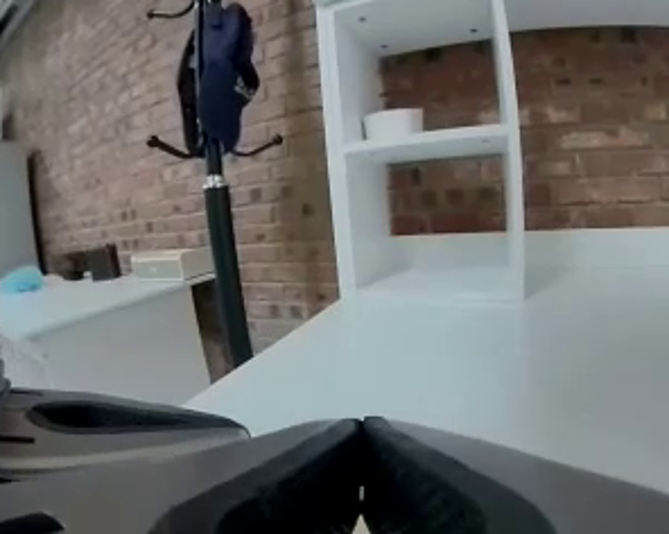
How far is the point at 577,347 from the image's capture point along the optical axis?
0.326m

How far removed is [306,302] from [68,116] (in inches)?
62.81

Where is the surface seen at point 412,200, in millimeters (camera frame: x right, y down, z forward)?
(193, -166, 827)

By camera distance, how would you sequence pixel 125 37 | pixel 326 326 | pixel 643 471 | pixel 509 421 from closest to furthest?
pixel 643 471 < pixel 509 421 < pixel 326 326 < pixel 125 37

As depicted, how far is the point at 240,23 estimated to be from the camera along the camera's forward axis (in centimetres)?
58.8

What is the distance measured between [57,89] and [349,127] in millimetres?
1911

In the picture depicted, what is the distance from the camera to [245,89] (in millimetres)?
631

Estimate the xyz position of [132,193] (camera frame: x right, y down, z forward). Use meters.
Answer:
(-0.831, -0.291, 1.291)

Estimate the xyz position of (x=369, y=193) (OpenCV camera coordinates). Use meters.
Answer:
(0.068, -0.145, 0.664)

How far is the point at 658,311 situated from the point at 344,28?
27.15 inches

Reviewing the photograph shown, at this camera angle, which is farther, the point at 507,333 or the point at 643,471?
the point at 507,333

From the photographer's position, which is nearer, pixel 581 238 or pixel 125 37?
pixel 581 238

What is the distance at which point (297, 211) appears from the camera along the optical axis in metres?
0.978

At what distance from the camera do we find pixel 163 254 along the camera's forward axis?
3.540 feet

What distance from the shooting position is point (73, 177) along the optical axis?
1495mm

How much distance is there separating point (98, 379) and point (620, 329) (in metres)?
1.077

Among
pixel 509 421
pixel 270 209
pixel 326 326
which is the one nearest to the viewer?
pixel 509 421

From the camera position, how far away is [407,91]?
2.510 ft

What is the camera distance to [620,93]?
22.35 inches

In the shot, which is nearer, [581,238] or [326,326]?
[326,326]

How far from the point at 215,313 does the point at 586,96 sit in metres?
1.247

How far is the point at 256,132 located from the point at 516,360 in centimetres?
93.4

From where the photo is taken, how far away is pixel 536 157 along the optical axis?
684 mm
